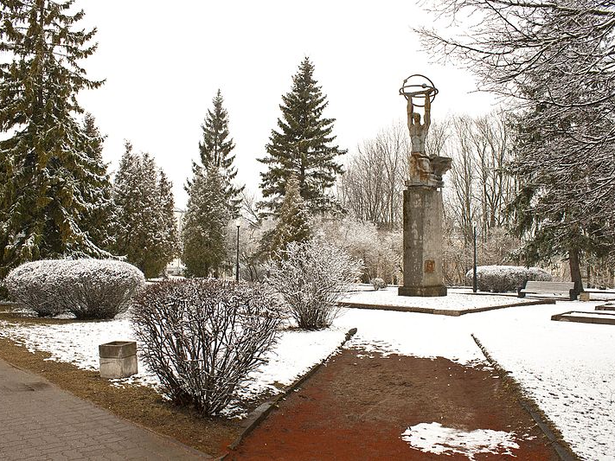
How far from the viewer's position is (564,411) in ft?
19.9

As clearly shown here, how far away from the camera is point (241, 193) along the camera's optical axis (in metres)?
58.0

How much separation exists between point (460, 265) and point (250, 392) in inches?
1704

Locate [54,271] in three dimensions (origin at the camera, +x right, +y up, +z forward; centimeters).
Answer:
(-716, -115, 1369)

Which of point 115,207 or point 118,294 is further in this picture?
point 115,207

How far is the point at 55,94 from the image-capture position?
1948 centimetres

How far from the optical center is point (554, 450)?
502cm

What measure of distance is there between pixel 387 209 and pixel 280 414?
47028 mm

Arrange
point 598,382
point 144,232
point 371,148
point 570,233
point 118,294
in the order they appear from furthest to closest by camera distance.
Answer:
point 371,148 → point 144,232 → point 570,233 → point 118,294 → point 598,382

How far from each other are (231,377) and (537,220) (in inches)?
1031

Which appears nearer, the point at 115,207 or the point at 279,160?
the point at 115,207

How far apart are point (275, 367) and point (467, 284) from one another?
29622 mm

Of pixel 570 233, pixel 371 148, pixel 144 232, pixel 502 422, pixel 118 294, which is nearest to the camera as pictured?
pixel 502 422

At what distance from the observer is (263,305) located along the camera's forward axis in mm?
5754

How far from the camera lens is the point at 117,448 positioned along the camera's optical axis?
4.50 metres

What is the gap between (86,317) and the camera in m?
13.9

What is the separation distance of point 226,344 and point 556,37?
504 centimetres

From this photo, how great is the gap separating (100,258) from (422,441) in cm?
1750

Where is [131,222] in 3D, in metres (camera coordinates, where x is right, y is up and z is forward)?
(-13.72, 0.61, 37.82)

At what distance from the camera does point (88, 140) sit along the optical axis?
20.0 meters

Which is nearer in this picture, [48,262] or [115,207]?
[48,262]

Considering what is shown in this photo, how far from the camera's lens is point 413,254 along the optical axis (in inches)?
869

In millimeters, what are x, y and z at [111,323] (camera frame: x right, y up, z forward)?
(-5335, -2514, 13203)
